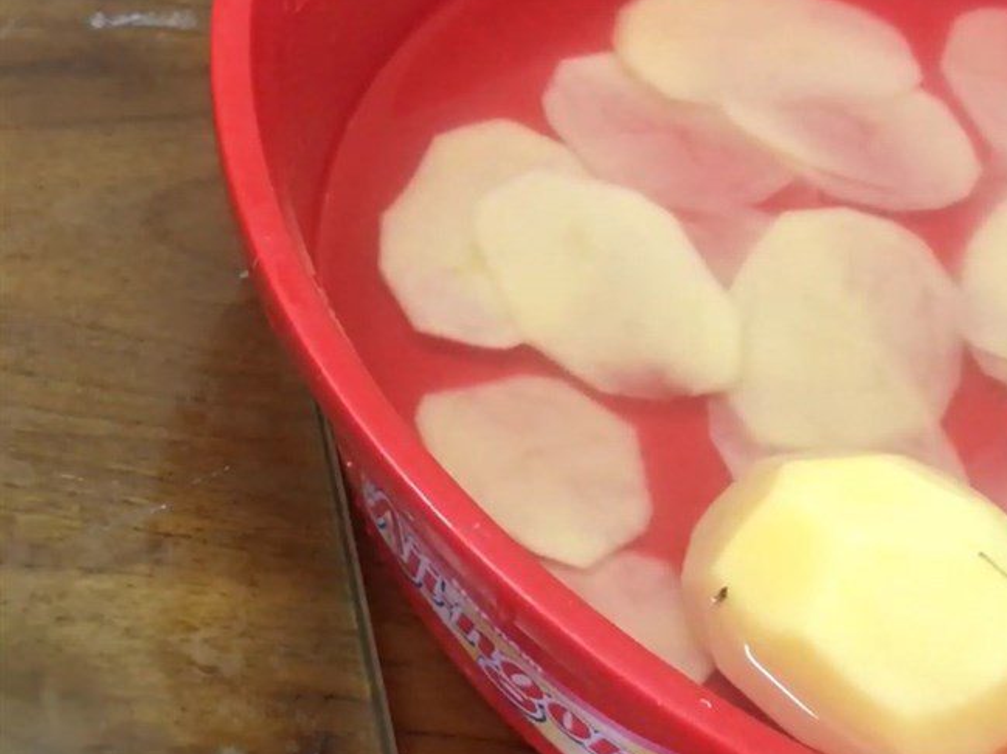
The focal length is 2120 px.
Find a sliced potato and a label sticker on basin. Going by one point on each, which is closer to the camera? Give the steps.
Sliced potato: at (759, 44), depth: about 56.1 cm
Label sticker on basin: at (529, 681), depth: about 38.2 cm
Depths: 38.2 < 56.1
Closer to the camera: label sticker on basin
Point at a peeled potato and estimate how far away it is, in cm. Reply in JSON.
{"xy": [888, 616], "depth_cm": 40.5}
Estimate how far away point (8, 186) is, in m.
0.49
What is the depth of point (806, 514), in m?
0.42
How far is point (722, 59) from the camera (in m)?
0.56
